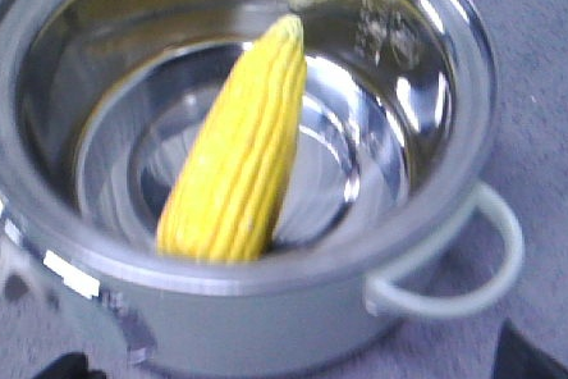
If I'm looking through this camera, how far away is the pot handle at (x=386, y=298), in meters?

0.24 meters.

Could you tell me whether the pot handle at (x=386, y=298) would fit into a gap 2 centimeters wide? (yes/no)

No.

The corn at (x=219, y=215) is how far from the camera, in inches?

11 inches.

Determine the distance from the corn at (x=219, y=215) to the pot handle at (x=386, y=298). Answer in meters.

0.09 meters.

